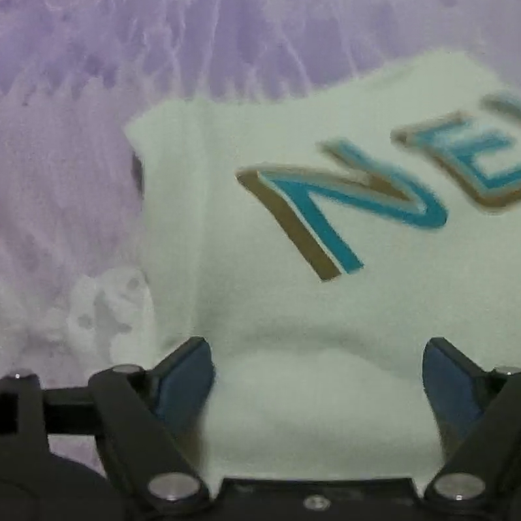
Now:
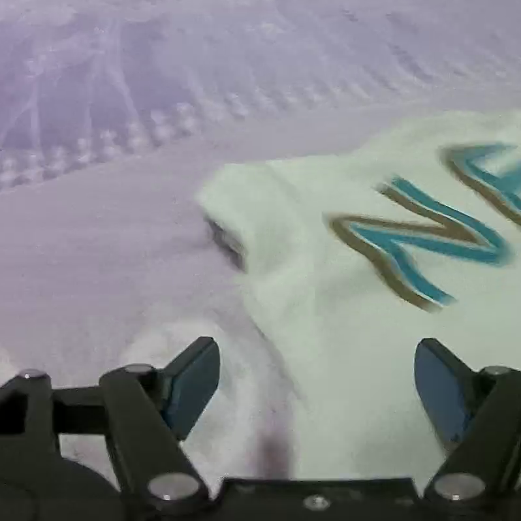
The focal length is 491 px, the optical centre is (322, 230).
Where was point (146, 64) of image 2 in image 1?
[403, 44]
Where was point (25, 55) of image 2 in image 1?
[257, 2]
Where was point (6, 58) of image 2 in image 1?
out of view
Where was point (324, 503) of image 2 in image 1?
on the gripper
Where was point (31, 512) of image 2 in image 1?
on the gripper
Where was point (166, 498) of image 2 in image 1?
on the gripper
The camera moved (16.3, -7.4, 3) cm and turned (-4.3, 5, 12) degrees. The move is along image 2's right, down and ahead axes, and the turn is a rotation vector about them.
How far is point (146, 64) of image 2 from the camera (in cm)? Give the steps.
In image 1: (403, 44)
Lens distortion: too large to triangulate
Depth by eye ≈ 42.1 cm
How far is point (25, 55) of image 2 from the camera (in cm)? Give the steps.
In image 1: (257, 2)
Lens distortion: too large to triangulate
Depth by eye ≈ 45.4 cm
